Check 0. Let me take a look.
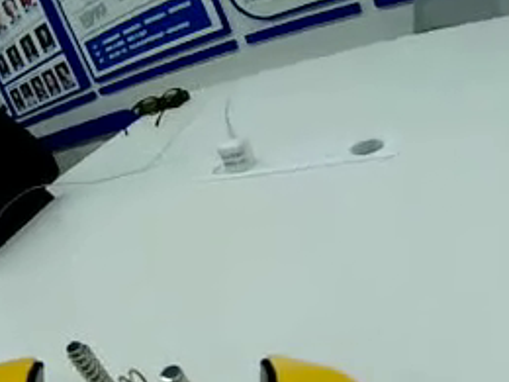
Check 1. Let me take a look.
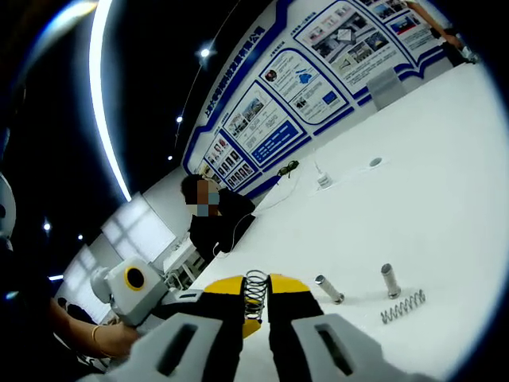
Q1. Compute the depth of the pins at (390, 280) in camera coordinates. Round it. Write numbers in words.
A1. Eleven centimetres.

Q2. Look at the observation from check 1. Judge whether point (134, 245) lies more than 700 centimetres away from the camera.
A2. Nope.

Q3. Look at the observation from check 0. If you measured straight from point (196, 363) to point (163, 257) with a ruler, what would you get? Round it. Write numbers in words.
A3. Sixteen centimetres.

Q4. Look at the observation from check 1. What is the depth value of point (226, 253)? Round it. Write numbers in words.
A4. Sixty-seven centimetres.

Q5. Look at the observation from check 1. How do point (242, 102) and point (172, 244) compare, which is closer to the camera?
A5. Point (242, 102).

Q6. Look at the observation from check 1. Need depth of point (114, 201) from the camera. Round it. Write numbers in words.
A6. Three hundred forty-five centimetres.

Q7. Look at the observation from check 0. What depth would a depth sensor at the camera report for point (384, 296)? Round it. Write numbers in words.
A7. Twenty-seven centimetres.

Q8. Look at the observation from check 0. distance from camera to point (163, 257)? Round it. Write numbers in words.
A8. Forty-two centimetres.

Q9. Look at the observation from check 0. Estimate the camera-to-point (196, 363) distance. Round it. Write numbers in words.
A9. Twenty-seven centimetres.

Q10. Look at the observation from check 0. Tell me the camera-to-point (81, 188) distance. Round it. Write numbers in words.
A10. Seventy-three centimetres.

